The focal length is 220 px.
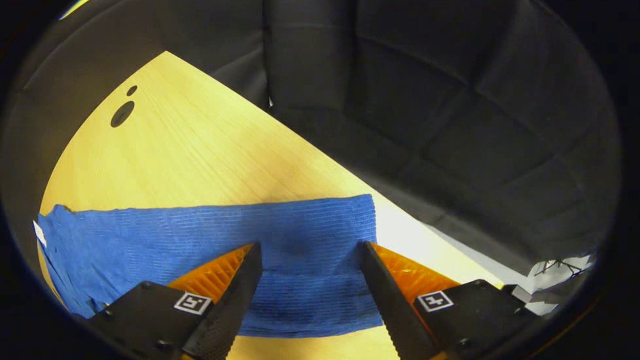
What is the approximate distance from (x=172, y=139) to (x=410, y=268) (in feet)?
0.854

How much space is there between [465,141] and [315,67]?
0.490m

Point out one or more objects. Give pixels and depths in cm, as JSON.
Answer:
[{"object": "blue sleeve", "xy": [303, 248], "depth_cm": 15.5}]

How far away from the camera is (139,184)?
169 millimetres

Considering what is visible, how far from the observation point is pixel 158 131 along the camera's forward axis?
0.640 ft

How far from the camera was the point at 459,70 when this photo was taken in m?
0.322

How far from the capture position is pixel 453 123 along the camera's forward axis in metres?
0.445

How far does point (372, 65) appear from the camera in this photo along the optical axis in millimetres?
445

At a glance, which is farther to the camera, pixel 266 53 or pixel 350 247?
pixel 266 53

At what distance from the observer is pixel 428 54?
33.4 centimetres

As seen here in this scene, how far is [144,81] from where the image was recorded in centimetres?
23.7

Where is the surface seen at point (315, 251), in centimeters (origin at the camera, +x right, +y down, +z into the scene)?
(-0.3, 6.3, 15.4)

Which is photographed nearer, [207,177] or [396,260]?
[396,260]

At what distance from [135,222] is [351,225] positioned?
0.211m

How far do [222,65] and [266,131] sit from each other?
0.462 meters

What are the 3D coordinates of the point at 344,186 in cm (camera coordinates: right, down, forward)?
(2.1, 0.6, 18.0)

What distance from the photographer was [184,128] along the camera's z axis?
0.197 meters

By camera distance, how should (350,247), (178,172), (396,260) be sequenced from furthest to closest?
(178,172), (350,247), (396,260)
